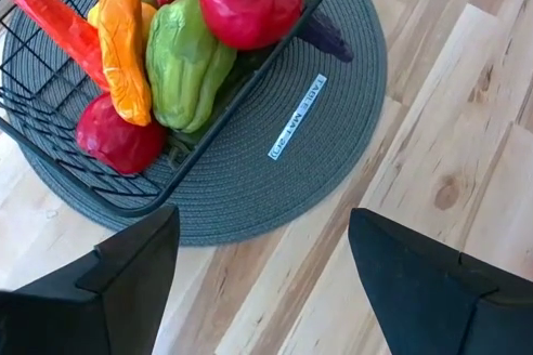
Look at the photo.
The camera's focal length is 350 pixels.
> If someone accidentally deleted half the image and the part of the basket at (34, 112) vanished, which half went, right or left?
Left
> If the green pepper at (190, 61) is the target, is a leftward correction in the camera view the wrong move?
No
